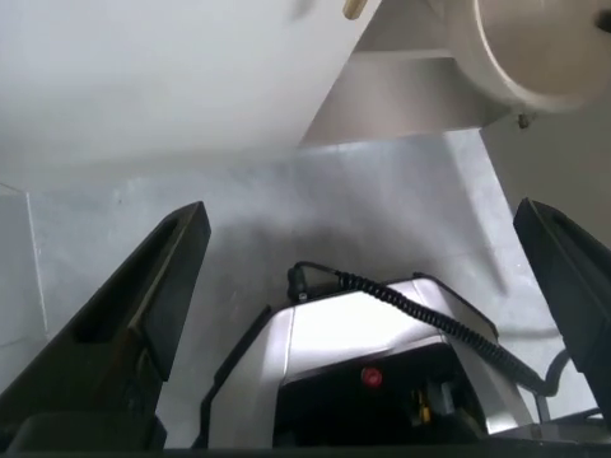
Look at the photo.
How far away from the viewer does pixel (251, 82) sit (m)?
Approximately 0.386m
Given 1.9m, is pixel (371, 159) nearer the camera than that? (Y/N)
Y
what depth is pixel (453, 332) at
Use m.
Approximately 0.574m
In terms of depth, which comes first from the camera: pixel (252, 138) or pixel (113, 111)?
Pixel (113, 111)
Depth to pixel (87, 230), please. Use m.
Approximately 0.723m
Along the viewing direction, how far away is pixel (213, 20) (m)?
Approximately 0.283m
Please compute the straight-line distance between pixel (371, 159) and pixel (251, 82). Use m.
Approximately 0.506m
